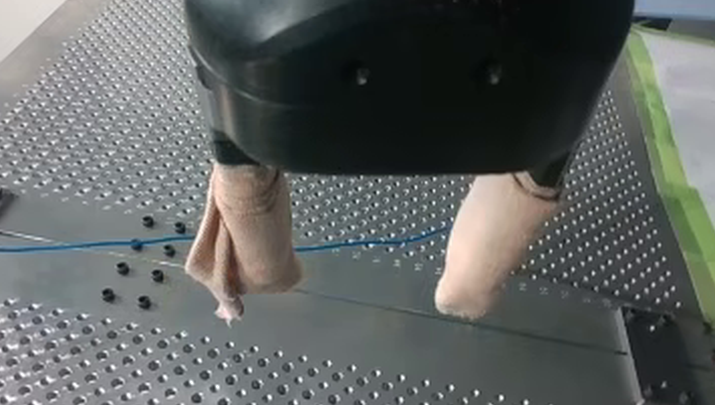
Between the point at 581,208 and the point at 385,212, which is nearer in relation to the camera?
the point at 385,212

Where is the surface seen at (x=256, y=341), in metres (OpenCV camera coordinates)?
(-0.082, 0.113, 0.489)

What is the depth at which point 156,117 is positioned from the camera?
68.8 cm

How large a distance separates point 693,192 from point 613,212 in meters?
0.13

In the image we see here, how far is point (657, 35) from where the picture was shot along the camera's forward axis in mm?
1051

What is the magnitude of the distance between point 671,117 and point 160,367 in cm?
74.2

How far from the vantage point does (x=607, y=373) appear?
0.52 m

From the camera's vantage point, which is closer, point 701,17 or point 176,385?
point 176,385

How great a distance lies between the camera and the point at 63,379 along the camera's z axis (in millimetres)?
439

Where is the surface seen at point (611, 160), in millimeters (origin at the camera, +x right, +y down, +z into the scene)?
(306, -51, 755)

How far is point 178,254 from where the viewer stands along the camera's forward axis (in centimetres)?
54.4

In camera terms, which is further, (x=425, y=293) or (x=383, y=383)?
(x=425, y=293)

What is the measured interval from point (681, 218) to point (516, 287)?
24.7 cm

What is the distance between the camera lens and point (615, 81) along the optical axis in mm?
906

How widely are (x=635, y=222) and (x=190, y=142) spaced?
490 millimetres

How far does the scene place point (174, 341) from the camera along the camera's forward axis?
0.48 meters

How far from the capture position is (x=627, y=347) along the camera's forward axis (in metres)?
0.54

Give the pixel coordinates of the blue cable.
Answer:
[57, 246]
